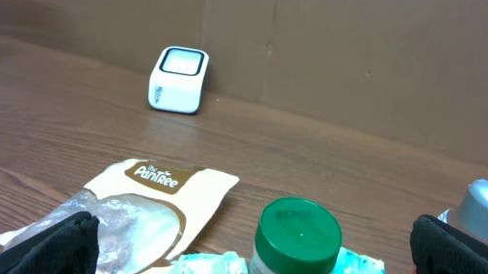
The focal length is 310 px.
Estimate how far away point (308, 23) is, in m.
0.57
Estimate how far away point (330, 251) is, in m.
0.22
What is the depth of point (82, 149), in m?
0.42
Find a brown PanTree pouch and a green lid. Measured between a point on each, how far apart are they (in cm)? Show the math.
Brown PanTree pouch: pixel (152, 199), depth ≈ 31.0 cm
Green lid: pixel (297, 244), depth ≈ 22.4 cm
Offset across the image ≈ 13.5 cm
Depth offset = 31.0 - 22.4 = 8.6 cm
Distance = √(offset across the image² + depth offset²) = √(13.5² + 8.6²) = 16.0 cm
